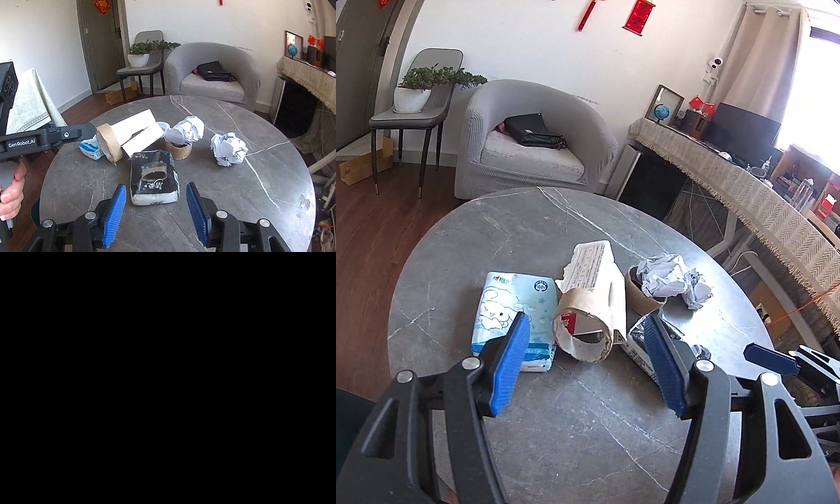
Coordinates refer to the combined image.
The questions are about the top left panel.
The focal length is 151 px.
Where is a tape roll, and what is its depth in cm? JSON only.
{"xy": [181, 149], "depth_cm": 21.4}
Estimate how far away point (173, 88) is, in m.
1.055
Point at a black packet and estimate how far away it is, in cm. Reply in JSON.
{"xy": [155, 177], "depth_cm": 16.6}
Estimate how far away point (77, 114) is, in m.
1.696
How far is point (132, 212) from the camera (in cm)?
16.4
